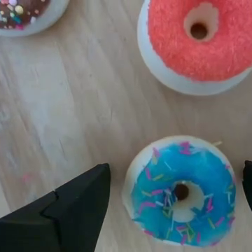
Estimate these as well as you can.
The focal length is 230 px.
> Say whether I should move up or down, in my camera's view, to point at the small red donut at <203, 38>.
Up.
> In this image, how far are the gripper's fingertips from the small brown sprinkled donut at <10, 10> (centimeters)?
9.3 cm.
> How much should the end effector move right or left, up or down, and forward or back to get to the small blue donut at <181, 190> (centimeters)?
Right 0.2 cm / down 0.2 cm / back 1.6 cm.
> how far left or right do the fingers have to go to be in line with the small red donut at <203, 38>
I need it in centimeters.
Right 0.9 cm.
> camera to the small red donut at <203, 38> distance pls
I need it in centimeters.
8.7 cm.
